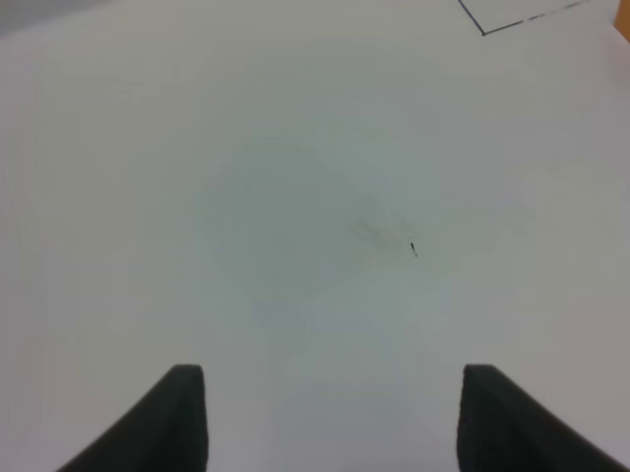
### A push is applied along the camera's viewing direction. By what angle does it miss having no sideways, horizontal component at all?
33 degrees

